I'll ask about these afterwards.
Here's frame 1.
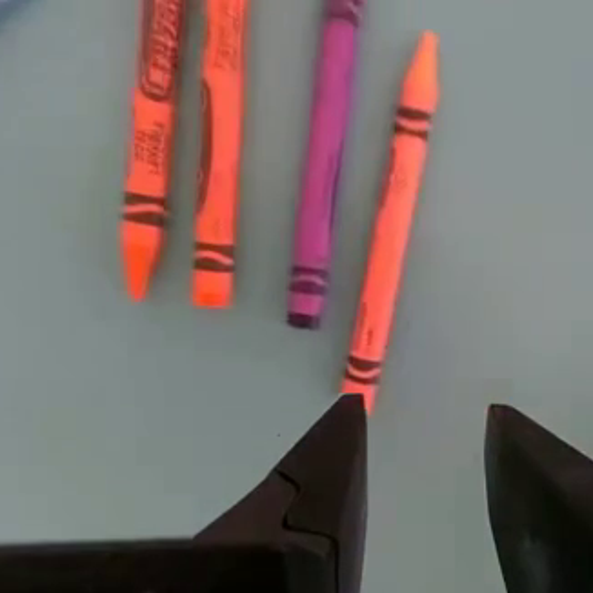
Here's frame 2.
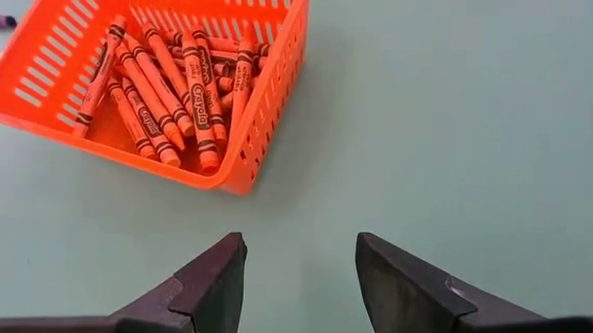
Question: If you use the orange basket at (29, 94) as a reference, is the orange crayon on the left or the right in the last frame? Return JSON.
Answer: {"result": "right"}

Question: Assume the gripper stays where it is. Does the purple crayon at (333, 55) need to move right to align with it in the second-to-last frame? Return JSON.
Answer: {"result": true}

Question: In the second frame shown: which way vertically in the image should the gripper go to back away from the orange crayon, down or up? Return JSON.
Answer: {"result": "down"}

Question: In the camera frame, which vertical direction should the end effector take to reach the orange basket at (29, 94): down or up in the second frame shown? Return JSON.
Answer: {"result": "up"}

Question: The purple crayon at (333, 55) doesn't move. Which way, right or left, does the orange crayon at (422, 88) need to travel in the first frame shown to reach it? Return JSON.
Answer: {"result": "left"}

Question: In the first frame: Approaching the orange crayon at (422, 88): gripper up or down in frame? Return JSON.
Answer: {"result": "up"}

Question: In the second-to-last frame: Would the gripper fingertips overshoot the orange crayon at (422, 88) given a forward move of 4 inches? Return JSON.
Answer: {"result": true}

